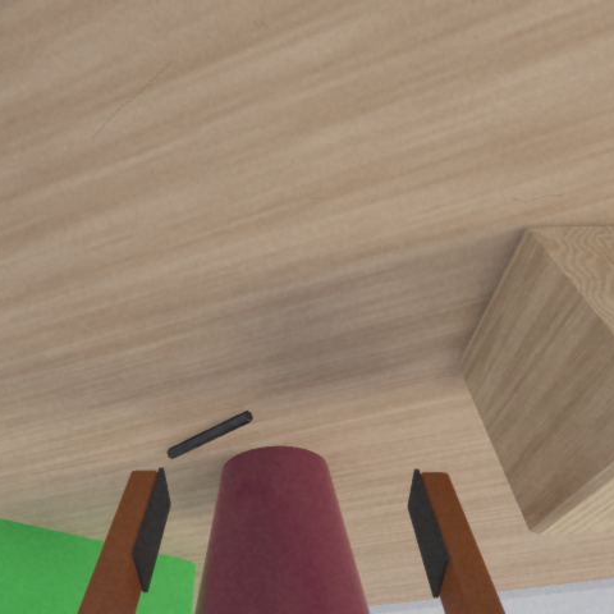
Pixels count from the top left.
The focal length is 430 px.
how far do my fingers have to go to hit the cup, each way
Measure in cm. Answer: left by 0.2, then down by 5.6, then forward by 2.2
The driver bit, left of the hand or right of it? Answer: left
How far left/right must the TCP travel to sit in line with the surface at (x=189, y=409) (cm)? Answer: left by 3.8
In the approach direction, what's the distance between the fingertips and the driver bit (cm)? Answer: 5.3
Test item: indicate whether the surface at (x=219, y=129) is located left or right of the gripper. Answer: left
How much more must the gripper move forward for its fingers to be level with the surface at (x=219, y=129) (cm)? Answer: 2.2
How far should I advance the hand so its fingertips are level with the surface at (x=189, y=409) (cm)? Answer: 5.2
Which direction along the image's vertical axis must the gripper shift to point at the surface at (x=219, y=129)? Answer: up
